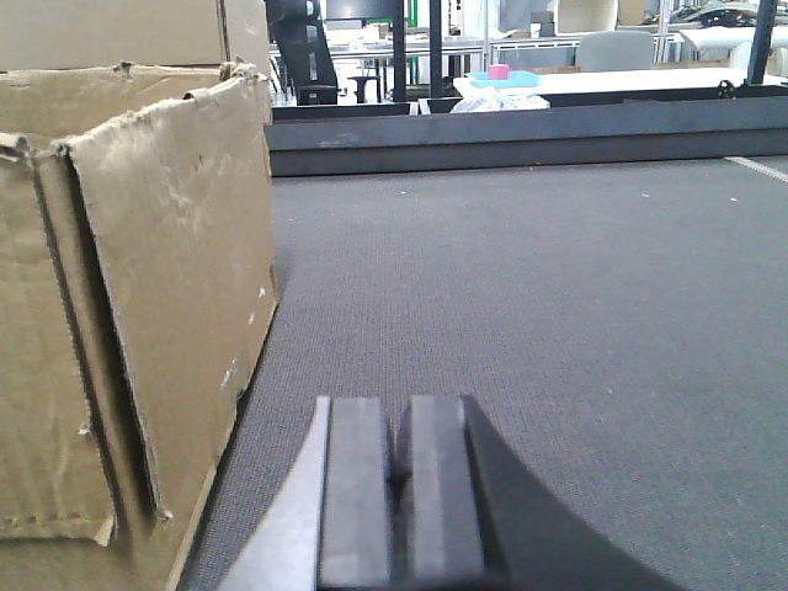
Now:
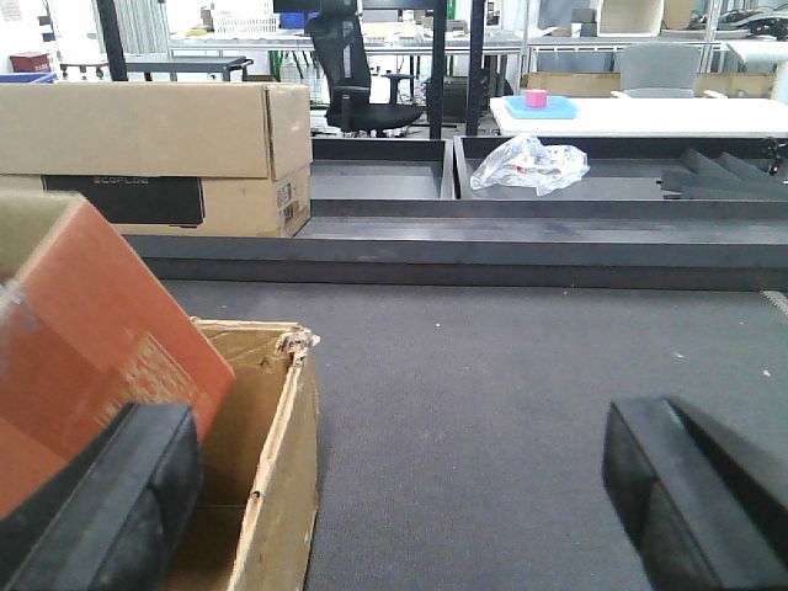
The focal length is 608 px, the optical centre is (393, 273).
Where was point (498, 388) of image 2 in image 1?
[465, 224]
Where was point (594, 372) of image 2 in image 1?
[561, 209]
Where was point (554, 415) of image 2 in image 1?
[522, 235]
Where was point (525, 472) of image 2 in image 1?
[493, 268]
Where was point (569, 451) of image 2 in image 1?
[538, 254]
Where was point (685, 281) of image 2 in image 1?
[649, 151]
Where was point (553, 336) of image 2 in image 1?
[520, 193]
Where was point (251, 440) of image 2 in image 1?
hidden
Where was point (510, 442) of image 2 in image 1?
[478, 253]
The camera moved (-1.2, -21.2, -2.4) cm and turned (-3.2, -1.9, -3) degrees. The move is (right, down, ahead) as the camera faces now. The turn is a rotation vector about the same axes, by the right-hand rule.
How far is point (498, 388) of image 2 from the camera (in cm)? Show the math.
Same point in image 1: (465, 224)
Lens distortion: small
Without the rotation = (465, 224) rotated by (3.2, 1.9, 3) degrees = (489, 194)
Parallax in y = 194 − 388 = -194 px
Pixels from centre = 194 − 273 = -79 px
Depth = (focal length × move down − pixels from centre × move ahead) / parallax = (608 × (-21.2) − (-79) × (-2.4)) / (-194) = (-12889.6 − 189.6) / (-194) = -13079.2 / (-194) = 67.4 cm
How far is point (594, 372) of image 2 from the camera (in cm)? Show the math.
Same point in image 1: (561, 209)
Lens distortion: small
Without the rotation = (561, 209) rotated by (3.2, 1.9, 3) degrees = (588, 183)
Parallax in y = 183 − 372 = -189 px
Pixels from centre = 183 − 273 = -90 px
Depth = (focal length × move down − pixels from centre × move ahead) / parallax = (608 × (-21.2) − (-90) × (-2.4)) / (-189) = (-12889.6 − 216) / (-189) = -13105.6 / (-189) = 69.3 cm
